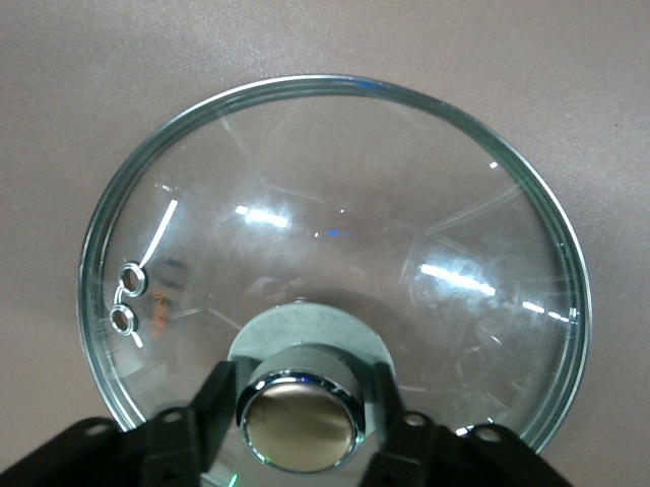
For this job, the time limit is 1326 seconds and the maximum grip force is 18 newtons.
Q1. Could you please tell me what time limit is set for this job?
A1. The time limit for this job is 1326 seconds.

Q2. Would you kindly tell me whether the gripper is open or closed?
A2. The gripper is partly open, with its two fingers apart.

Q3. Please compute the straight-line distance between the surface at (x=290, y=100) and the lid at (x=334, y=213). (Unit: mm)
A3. roughly 51 millimeters

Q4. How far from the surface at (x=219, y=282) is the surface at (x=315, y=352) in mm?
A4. roughly 71 millimeters

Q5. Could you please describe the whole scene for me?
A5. A round, clear glass lid with a shiny metallic knob rests on a plain greyish-brown surface. Two black gripper fingers reach in from the bottom of the view, one on each side of the knob. Bright reflections of lights show on the glass, and two small metal-rimmed holes are near its left edge.

